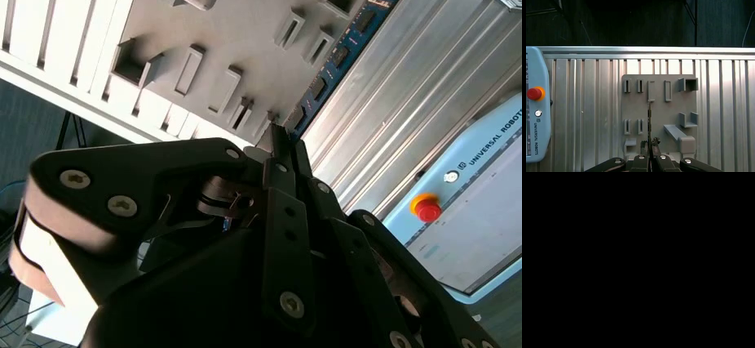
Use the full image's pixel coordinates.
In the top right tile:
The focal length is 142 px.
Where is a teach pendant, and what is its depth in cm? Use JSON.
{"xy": [536, 107], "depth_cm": 35.5}
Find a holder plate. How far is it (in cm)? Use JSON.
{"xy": [658, 107], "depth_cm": 39.5}
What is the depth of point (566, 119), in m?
0.39
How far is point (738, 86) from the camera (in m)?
0.41
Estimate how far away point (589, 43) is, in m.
1.24
